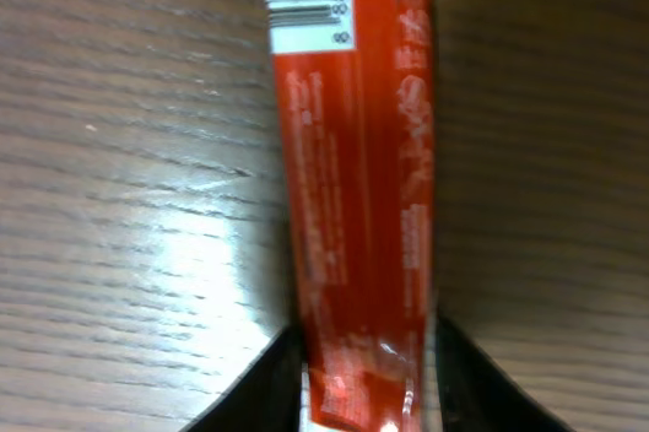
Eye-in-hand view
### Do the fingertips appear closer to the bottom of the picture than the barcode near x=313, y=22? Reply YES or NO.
YES.

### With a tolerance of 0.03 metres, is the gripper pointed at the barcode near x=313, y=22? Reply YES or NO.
NO.

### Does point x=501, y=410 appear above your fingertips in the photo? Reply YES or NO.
NO.

